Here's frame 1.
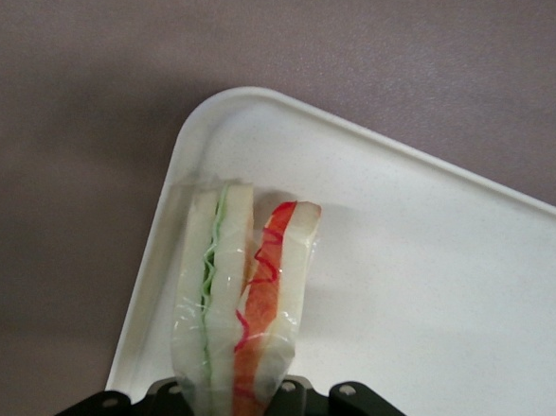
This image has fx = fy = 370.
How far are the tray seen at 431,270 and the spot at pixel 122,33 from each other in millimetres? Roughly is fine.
185 mm
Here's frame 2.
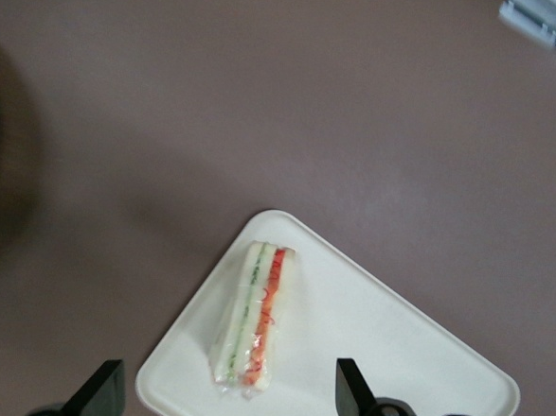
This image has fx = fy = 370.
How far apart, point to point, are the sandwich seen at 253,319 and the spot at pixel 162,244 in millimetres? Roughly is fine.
134 mm
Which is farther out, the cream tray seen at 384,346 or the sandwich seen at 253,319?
The cream tray
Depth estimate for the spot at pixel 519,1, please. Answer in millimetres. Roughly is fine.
377 mm
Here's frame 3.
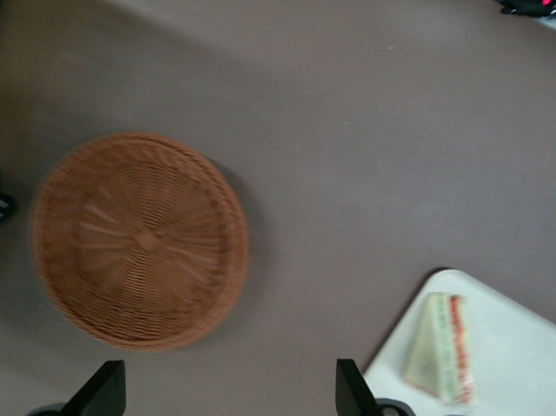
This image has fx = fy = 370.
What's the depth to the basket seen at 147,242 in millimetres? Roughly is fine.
520 mm
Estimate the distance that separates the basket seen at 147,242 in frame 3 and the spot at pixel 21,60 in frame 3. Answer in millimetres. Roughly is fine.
307 mm
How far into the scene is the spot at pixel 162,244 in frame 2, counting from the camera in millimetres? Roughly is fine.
393 mm
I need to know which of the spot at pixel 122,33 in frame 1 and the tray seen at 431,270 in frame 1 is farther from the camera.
The tray seen at 431,270 in frame 1
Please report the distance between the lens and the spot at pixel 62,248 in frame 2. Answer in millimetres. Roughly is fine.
391 mm
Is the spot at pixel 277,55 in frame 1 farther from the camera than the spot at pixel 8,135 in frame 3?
No
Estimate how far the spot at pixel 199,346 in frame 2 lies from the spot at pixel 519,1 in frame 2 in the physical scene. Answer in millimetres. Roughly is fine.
493 mm
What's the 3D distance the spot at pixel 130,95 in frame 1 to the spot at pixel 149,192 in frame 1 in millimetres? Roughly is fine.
45 mm
